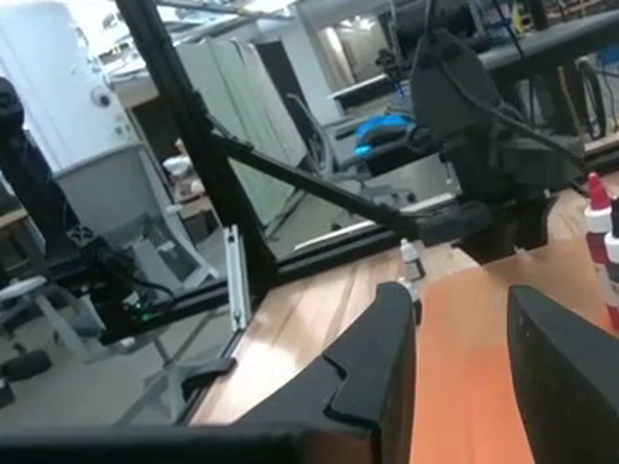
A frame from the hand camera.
Which is nearer to us in this shot, the surface at x=30, y=59 or the surface at x=266, y=99?
The surface at x=30, y=59 is in front.
Along the viewing direction, how far away is the surface at x=183, y=276?
About 2.50m from the camera.
The surface at x=571, y=80 is it farther from camera than the surface at x=457, y=73? True or false?
true
Estimate the camera's range to the surface at x=71, y=269.
Somewhere near 0.89m.
Say the depth of the surface at x=561, y=252.
I'd say 0.42m.
How far do you reckon the surface at x=561, y=252 is from the surface at x=266, y=99?
Just about 4.78m.
